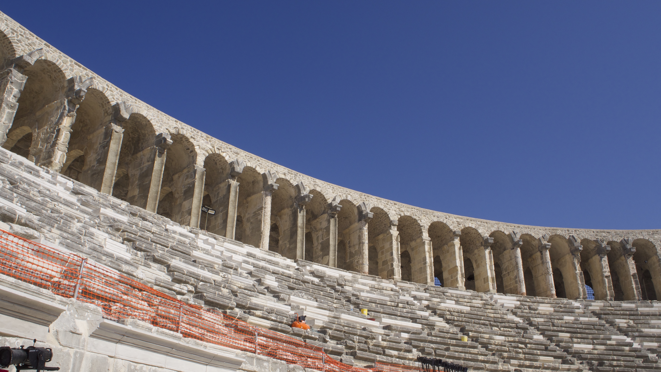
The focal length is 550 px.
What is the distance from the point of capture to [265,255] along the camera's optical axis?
2158 centimetres

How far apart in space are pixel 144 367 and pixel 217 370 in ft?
5.36

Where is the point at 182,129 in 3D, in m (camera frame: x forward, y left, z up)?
(24.61, 6.67, 2.52)

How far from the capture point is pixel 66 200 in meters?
14.3

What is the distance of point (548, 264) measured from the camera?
33.3m

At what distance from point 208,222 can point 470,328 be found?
1518cm

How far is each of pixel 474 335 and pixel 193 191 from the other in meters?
13.2

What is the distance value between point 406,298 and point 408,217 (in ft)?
30.7

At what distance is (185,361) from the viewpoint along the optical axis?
9086mm

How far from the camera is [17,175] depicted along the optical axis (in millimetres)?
13844

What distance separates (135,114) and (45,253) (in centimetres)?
1527

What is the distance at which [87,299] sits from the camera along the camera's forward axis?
8.23 metres

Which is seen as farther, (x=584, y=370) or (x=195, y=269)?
(x=584, y=370)

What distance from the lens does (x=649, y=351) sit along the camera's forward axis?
21.2 meters

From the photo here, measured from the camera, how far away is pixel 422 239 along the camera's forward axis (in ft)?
104

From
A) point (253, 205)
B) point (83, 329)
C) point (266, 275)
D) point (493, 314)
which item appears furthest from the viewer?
point (253, 205)

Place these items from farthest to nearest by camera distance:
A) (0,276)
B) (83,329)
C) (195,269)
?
(195,269)
(83,329)
(0,276)

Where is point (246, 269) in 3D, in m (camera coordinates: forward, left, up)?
(18.16, 2.78, -2.76)

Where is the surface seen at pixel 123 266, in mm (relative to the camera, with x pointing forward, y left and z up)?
(12578, 4748, -1856)

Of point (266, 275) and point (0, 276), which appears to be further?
point (266, 275)

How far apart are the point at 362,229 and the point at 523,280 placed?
10696mm

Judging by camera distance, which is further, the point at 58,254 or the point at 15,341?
the point at 58,254

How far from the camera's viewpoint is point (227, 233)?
24.8 m
